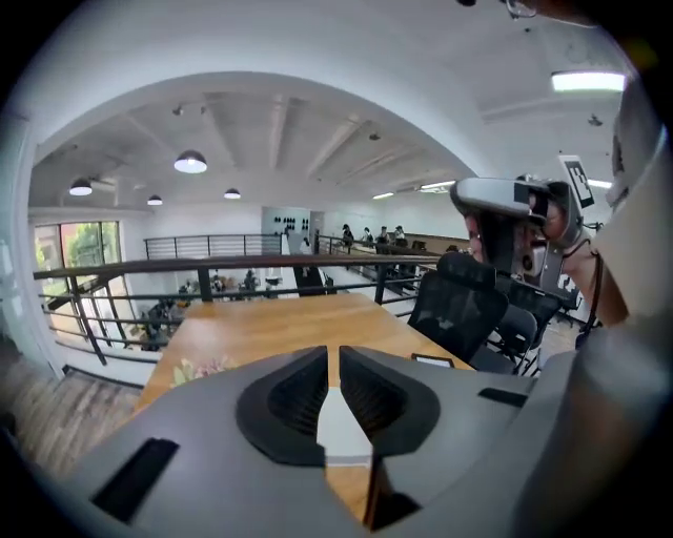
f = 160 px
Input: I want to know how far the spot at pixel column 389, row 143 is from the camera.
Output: 3.02 m
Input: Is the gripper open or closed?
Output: Nearly closed, with a narrow gap
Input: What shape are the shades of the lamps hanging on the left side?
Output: Dome-shaped
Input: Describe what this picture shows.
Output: A gripper points over a wooden table beside a dark railing in a bright, white-walled workspace, with black chairs and a head-mounted device on the right.
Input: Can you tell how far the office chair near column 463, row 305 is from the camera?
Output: 0.69 m
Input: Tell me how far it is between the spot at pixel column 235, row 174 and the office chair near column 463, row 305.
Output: 6.79 m
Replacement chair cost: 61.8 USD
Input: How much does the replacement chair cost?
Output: The replacement chair costs 61.8 USD.
